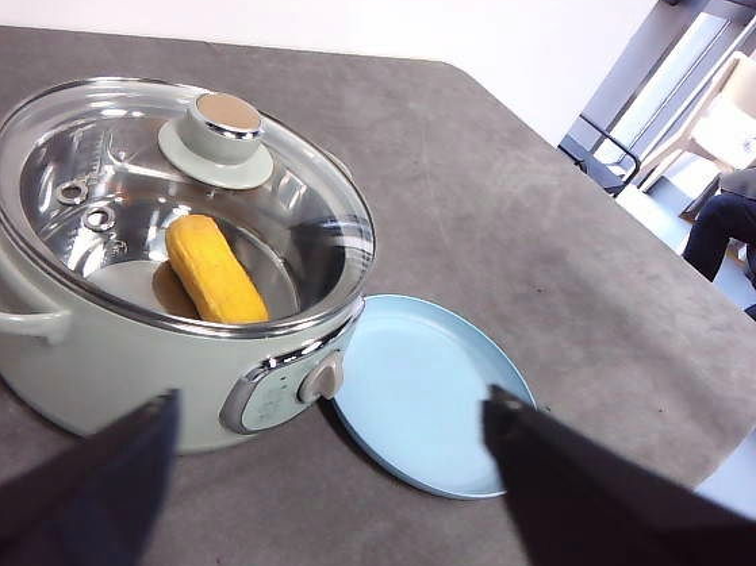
Query: Which is the wider of the two in real life, the knob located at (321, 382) or the lid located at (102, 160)?
Result: the lid
Query: in this photo, which way does the knob have to slide to end up at the lid: right or left?
Result: left
Query: Is the lid located up or down from the wide light-blue plate located at (421, 369), as seen in the picture?
Result: up
Query: Which way across the photo must the wide light-blue plate located at (421, 369) be dragged so that it reaches the lid? Answer right or left.
Result: left
Query: Picture-wise, does getting the knob to the lid require moving it down or up?
Result: up
